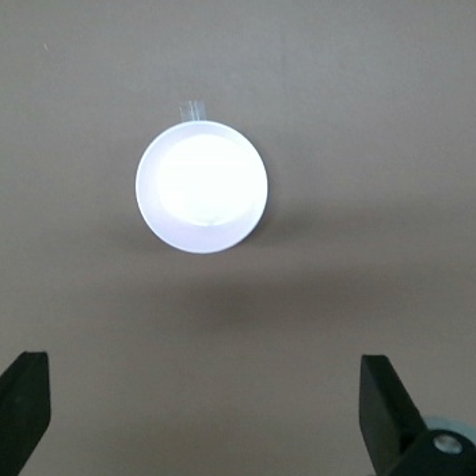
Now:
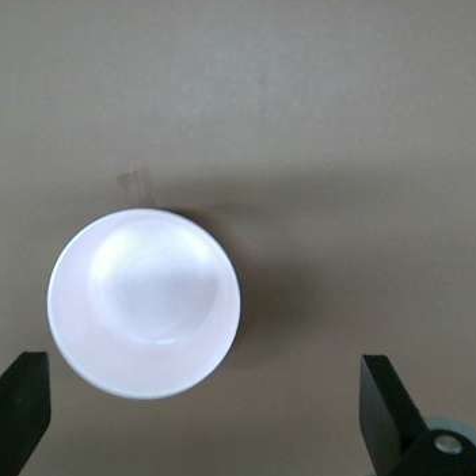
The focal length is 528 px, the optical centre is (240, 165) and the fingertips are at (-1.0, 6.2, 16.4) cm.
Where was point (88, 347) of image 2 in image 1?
[160, 219]
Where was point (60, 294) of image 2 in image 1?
[144, 180]
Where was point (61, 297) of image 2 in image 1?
[144, 182]
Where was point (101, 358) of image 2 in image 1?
[167, 226]
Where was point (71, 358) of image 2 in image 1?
[148, 223]
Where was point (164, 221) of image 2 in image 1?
[220, 136]
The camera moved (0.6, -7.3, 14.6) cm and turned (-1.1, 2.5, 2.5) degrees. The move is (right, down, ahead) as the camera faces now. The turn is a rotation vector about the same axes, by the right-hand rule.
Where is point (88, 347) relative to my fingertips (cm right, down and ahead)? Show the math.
Match in image 1: (160, 219)
Lens distortion: small
With the camera's turn undone = (160, 219) rotated by (1.1, -2.5, -2.5) degrees = (139, 213)
Shift in y = 213 - 347 = -134 px
Pixels from centre = 213 - 165 = 48 px
Depth = (focal length × move down - pixels from centre × move ahead) / shift = (528 × (-7.3) - 48 × 14.6) / (-134) = (-3854.4 - 700.8) / (-134) = -4555.2 / (-134) = 34.0 cm
Right of the camera = (x - centre x) × depth / focal length = (88 - 240) × 34.0 / 528 = -9.8 cm
Down from the camera = (y - centre y) × depth / focal length = (347 - 165) × 34.0 / 528 = 11.7 cm
Offset = (right, down, depth) - fingertips = (-9.8, 11.7, 34.0) - (-1.0, 6.2, 16.4) = (-8.8, 5.5, 17.6) cm
Is that point where the fingertips would close? no
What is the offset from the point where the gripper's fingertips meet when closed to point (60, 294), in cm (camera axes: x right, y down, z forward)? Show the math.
Match in image 1: (144, 180)
Lens distortion: small
With the camera's turn undone = (144, 180) rotated by (1.1, -2.5, -2.5) degrees = (121, 175)
Shift in y = 175 - 294 = -119 px
Pixels from centre = 175 - 165 = 10 px
Depth = (focal length × move down - pixels from centre × move ahead) / shift = (528 × (-7.3) - 10 × 14.6) / (-119) = (-3854.4 - 146) / (-119) = -4000.4 / (-119) = 33.6 cm
Right of the camera = (x - centre x) × depth / focal length = (60 - 240) × 33.6 / 528 = -11.5 cm
Down from the camera = (y - centre y) × depth / focal length = (294 - 165) × 33.6 / 528 = 8.2 cm
Offset = (right, down, depth) - fingertips = (-11.5, 8.2, 33.6) - (-1.0, 6.2, 16.4) = (-10.5, 2.0, 17.2) cm
Is that point where the fingertips would close? no
